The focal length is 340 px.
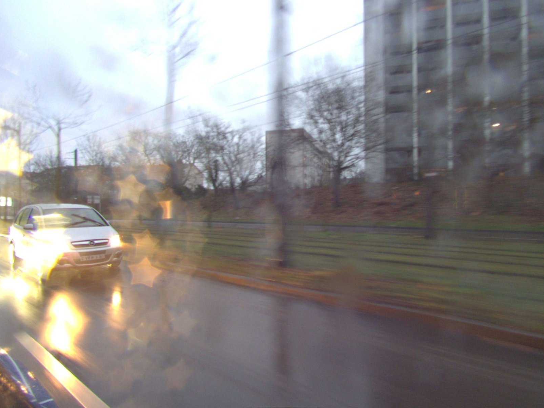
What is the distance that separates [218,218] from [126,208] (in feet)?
85.2

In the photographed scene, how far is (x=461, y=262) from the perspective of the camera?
7.70 metres

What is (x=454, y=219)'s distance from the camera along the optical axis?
2241cm

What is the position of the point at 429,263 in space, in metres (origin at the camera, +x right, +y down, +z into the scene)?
(3.66, 1.34, 7.70)

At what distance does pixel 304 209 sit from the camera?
32.6m

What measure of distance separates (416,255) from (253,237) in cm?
844

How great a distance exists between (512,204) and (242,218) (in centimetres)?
2397

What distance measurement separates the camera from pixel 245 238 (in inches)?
605

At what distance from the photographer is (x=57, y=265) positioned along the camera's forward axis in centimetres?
828

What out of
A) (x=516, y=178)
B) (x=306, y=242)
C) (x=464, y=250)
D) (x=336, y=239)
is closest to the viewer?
(x=464, y=250)

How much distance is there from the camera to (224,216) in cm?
3842

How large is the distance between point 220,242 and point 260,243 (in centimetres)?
178

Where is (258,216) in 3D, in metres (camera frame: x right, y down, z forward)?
(-1.36, 1.23, 35.05)

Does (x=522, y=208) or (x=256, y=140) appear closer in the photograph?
(x=522, y=208)

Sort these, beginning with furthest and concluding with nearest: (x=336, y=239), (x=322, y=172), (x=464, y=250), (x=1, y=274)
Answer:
(x=322, y=172)
(x=336, y=239)
(x=464, y=250)
(x=1, y=274)

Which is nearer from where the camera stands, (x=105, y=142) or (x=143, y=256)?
(x=143, y=256)

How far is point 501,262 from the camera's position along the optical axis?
785cm

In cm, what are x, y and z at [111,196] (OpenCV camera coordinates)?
(-3528, -172, 7647)

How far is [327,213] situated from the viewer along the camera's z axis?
98.5 feet

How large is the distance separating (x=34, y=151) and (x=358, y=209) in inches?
960

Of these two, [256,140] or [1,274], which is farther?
[256,140]

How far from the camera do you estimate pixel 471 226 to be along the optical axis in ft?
68.3

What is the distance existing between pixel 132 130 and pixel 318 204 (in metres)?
17.9
